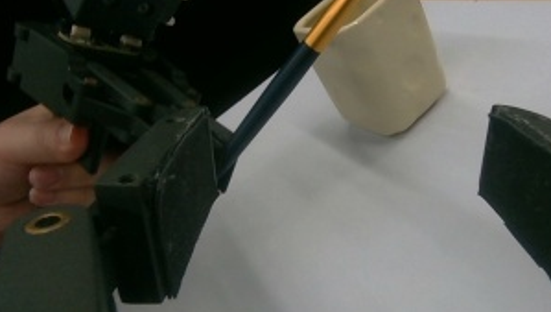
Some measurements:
How far does the camera sit from the point at column 351, row 240?
a) 27.4 cm
b) 125.4 cm
c) 58.7 cm
d) 268.2 cm
a)
Less than 60 cm from the camera: is that where the point at column 481, row 222 is?
a) No
b) Yes
b)
I'd like the distance from the camera to the point at column 323, row 150.
a) 36.8 cm
b) 231.2 cm
c) 125.3 cm
d) 67.9 cm
a)
Work out which of the point at column 433, row 233 and the point at column 30, row 222 is closer to the camera.
a) the point at column 433, row 233
b) the point at column 30, row 222
b)
I'd like the distance from the camera to the point at column 266, row 307.
a) 10.1 cm
b) 6.1 cm
c) 16.6 cm
d) 27.4 cm
d)
what is distance between the point at column 481, row 222 and the point at column 323, row 150
a) 8.2 cm
b) 16.6 cm
b)
What is the Euclidean distance between the point at column 258, row 63 and the point at column 351, row 240?
a) 54.9 cm
b) 85.8 cm
b)
